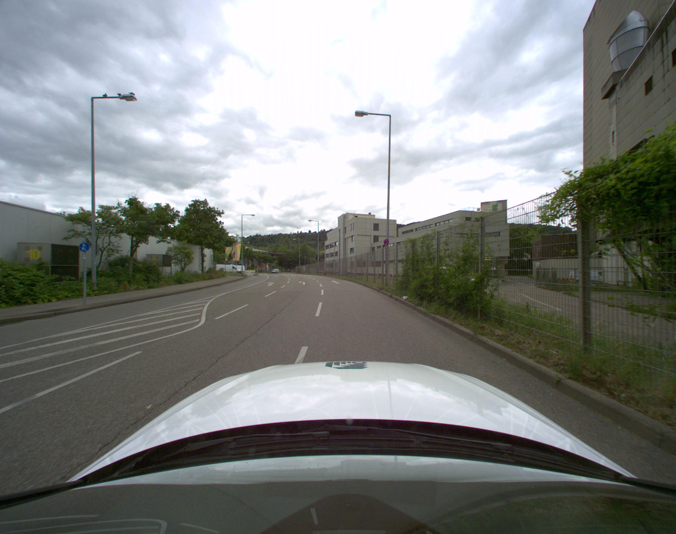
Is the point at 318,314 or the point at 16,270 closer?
the point at 318,314

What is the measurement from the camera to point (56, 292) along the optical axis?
12.2 metres

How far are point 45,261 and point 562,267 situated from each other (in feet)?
67.0

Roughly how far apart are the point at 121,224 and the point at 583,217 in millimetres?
20981

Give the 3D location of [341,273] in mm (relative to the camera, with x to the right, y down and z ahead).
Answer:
(-192, 1120, 34971)

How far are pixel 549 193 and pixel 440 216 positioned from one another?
5163 centimetres

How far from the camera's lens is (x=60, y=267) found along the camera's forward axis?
47.1ft

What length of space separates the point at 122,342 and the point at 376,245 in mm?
66850

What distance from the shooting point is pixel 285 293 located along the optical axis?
15.1 metres

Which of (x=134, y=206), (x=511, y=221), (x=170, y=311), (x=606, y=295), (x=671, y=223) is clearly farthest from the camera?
(x=134, y=206)

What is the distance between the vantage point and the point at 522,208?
464 centimetres

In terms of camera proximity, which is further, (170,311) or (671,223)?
(170,311)

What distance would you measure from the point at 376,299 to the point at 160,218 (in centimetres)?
1670

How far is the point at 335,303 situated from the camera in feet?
35.2

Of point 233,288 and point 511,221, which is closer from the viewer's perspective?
point 511,221

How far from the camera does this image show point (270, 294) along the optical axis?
1492 centimetres

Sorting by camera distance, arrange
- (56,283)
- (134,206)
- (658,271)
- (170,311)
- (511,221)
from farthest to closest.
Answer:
(134,206) → (56,283) → (170,311) → (511,221) → (658,271)

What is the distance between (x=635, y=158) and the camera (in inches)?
99.5

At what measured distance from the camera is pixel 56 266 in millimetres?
13248

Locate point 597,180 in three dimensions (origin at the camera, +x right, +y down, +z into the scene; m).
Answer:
(3.06, -1.01, 3.05)

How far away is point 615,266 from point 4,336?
12352mm

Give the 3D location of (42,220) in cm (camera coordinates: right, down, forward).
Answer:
(-1679, -246, 1415)

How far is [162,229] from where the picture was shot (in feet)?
58.2
